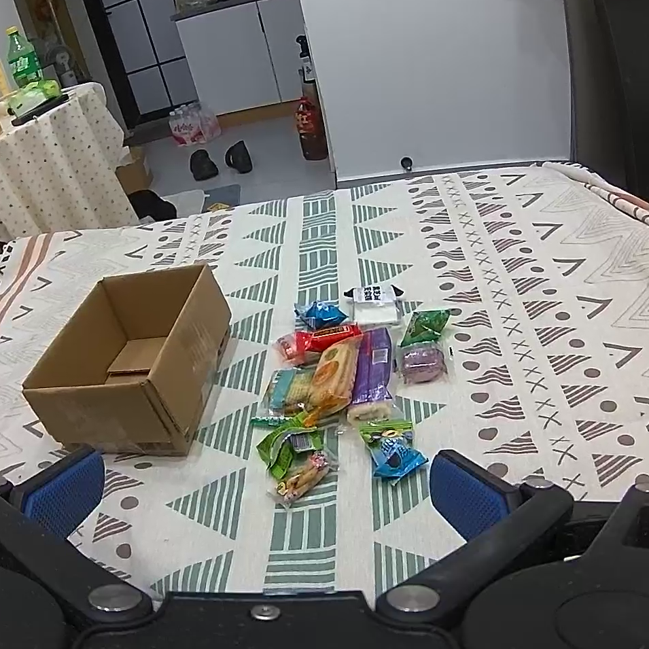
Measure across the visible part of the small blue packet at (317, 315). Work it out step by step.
Physical size ≈ 4.7 cm
Opposite edges: (300, 319), (340, 310)
Size in the image = √((340 - 300)² + (319 - 310)²) = 41 px
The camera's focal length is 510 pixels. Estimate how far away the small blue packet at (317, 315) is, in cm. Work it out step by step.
Distance = focal length · physical size / size in the image = 510 · 4.7 / 41 = 58.5 cm
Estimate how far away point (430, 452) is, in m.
0.410
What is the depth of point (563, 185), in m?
0.658
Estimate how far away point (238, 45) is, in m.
2.581
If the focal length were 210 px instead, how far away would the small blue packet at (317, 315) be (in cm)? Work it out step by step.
Distance = focal length · physical size / size in the image = 210 · 4.7 / 41 = 24.1 cm
